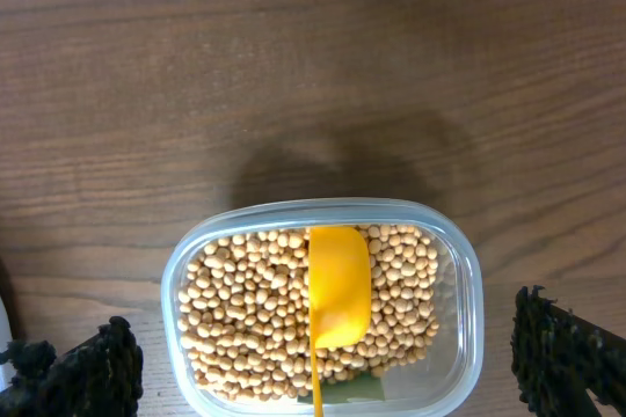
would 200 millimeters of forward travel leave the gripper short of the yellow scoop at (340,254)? no
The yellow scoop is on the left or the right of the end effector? right
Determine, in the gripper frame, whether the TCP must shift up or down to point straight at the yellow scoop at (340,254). down
